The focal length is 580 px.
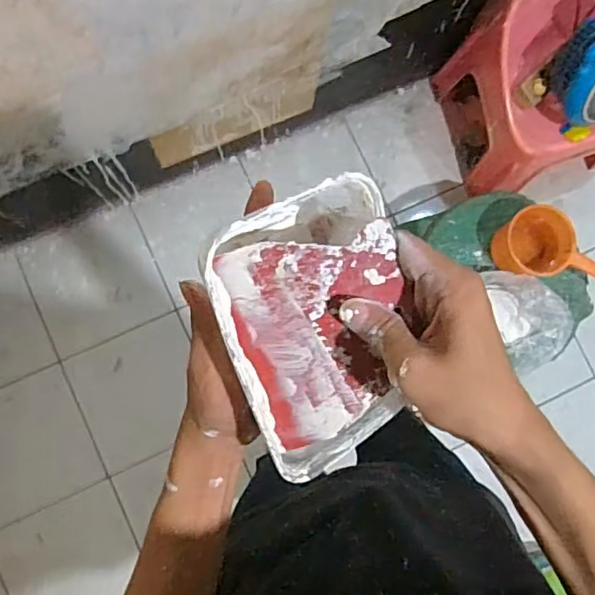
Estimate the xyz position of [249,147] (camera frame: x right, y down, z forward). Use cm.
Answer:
(-11.6, -37.0, 143.8)

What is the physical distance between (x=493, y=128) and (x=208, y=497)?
114.1 cm

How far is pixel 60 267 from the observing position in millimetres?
1389

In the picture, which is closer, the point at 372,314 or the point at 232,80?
the point at 372,314

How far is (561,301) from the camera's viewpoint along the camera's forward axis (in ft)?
3.708

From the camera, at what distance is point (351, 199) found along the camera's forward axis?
0.352 meters

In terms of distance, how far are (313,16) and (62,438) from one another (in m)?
1.059

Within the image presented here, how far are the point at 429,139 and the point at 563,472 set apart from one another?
1279 millimetres

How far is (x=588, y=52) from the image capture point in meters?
1.092

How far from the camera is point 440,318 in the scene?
304 mm

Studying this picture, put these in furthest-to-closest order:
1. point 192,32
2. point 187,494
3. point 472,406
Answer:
point 192,32, point 187,494, point 472,406

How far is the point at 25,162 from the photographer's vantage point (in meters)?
1.085

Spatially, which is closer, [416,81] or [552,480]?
[552,480]

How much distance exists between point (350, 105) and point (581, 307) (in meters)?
0.749

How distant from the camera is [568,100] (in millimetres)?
1183

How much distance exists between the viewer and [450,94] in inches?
55.24

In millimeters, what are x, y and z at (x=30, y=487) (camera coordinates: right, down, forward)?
(-600, 429, 1320)

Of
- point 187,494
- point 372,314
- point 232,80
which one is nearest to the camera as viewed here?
point 372,314

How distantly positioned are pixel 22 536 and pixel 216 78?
1.067m

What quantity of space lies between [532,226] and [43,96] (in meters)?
0.918

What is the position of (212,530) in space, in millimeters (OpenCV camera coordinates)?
(-57, 157, 389)

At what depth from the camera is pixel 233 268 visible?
32.8cm

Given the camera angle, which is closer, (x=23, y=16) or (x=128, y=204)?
(x=23, y=16)
